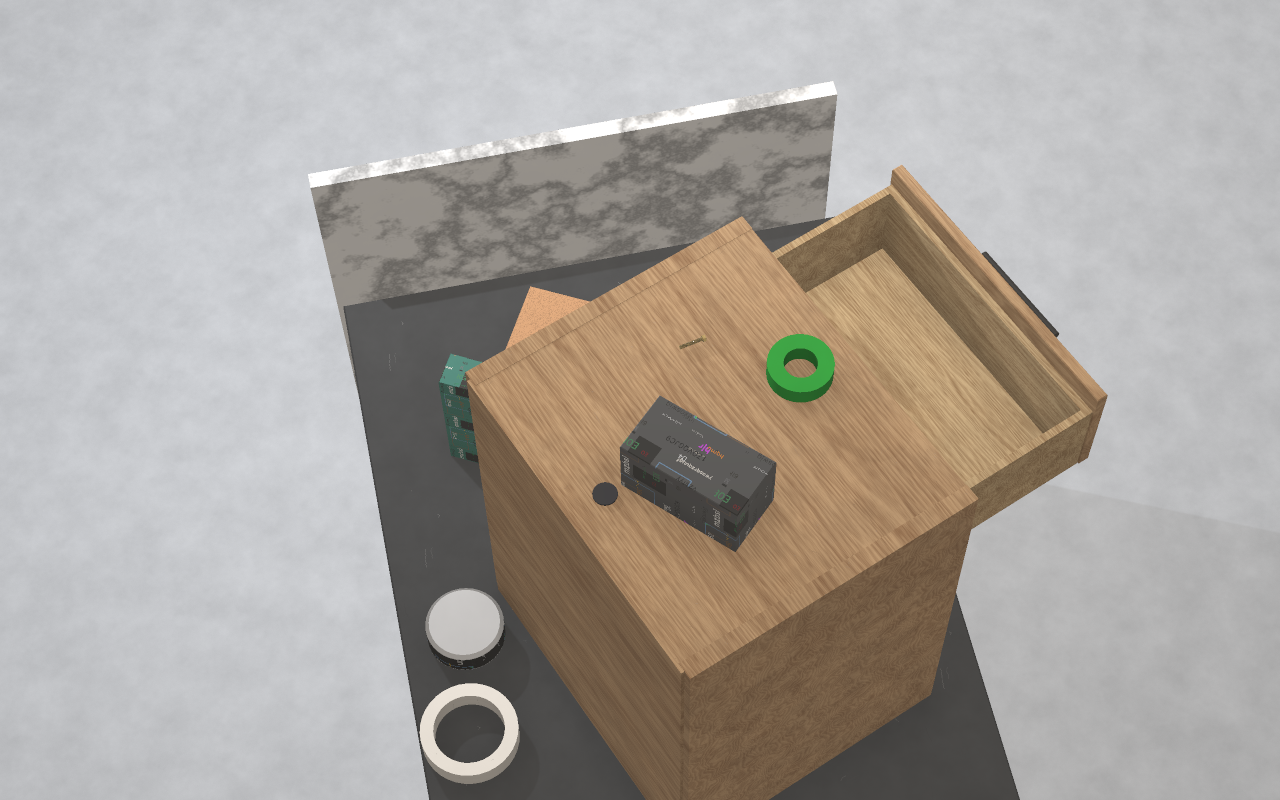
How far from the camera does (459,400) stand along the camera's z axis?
253.6cm

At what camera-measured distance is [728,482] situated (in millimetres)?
2044

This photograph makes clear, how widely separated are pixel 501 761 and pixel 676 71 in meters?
1.681

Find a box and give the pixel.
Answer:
(697, 473)

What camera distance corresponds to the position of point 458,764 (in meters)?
2.445

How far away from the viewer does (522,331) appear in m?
2.689

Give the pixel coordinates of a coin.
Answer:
(605, 493)

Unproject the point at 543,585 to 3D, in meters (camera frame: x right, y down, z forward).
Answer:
(-0.097, 0.187, 2.351)

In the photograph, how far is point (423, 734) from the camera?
246.3cm

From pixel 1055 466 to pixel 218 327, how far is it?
171.1cm

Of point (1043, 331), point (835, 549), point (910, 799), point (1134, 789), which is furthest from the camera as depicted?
point (1134, 789)

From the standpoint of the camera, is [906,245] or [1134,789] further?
[1134,789]

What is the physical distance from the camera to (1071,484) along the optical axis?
11.301 ft

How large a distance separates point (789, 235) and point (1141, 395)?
938 mm

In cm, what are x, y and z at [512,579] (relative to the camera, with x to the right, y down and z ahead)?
(-13.5, 19.1, 247.5)

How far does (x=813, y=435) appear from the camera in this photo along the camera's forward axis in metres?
2.149

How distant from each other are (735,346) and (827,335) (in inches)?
3.46

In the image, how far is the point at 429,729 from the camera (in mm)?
2466

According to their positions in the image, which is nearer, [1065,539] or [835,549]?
[835,549]
